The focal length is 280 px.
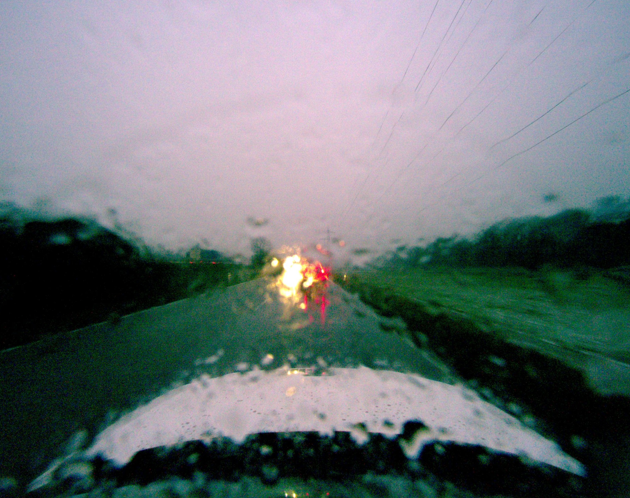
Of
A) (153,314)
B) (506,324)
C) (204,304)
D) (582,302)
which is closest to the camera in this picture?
(153,314)

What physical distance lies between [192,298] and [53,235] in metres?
6.18

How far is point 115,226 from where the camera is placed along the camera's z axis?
14.6 meters

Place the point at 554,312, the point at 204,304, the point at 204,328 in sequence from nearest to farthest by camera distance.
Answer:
the point at 204,328 < the point at 204,304 < the point at 554,312

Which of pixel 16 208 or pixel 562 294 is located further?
pixel 562 294

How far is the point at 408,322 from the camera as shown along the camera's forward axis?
23.2ft

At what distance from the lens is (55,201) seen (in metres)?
14.1

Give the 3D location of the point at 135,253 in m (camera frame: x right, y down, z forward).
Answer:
(-10.70, 0.31, 16.25)

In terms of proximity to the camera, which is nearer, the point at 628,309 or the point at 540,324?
the point at 540,324

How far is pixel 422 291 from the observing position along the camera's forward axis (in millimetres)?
42148

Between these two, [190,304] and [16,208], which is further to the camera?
[16,208]

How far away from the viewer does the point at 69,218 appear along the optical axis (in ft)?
49.3

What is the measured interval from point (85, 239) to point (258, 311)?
1022 centimetres

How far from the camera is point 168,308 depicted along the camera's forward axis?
32.3 ft

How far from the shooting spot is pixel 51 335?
6146mm

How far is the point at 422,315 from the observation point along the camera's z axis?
746 centimetres

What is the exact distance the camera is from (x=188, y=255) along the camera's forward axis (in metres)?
64.2

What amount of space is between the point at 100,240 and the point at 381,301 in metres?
13.8

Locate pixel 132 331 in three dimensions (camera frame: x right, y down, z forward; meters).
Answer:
(-4.38, 1.96, 6.42)

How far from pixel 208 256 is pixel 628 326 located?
215 feet

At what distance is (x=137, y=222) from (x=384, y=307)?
1617cm

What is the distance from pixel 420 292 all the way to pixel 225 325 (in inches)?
1514

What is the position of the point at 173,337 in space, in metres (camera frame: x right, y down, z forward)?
(-3.11, 1.93, 5.93)
